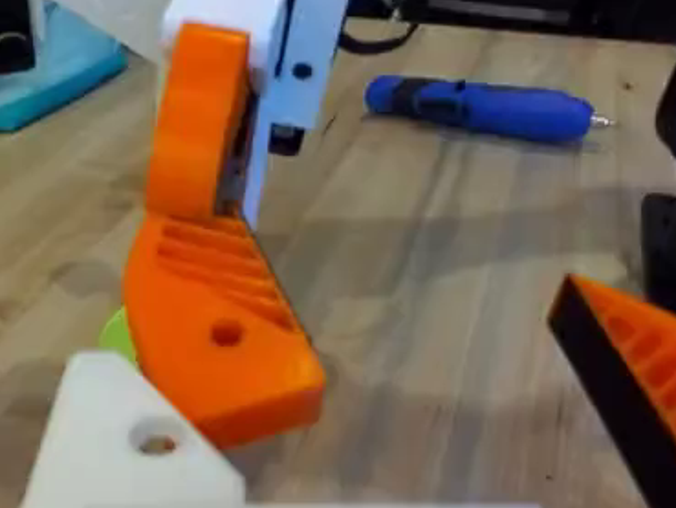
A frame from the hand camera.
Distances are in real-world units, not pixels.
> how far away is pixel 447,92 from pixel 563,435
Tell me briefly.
Best guess: 37.5cm.
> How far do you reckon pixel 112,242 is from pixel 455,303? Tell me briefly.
Just about 25.5cm.
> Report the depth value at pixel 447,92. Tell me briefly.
Estimated at 65.3cm.
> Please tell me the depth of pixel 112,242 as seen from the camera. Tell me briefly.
Depth: 49.5cm.
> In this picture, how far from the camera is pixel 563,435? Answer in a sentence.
That's 37.3cm.
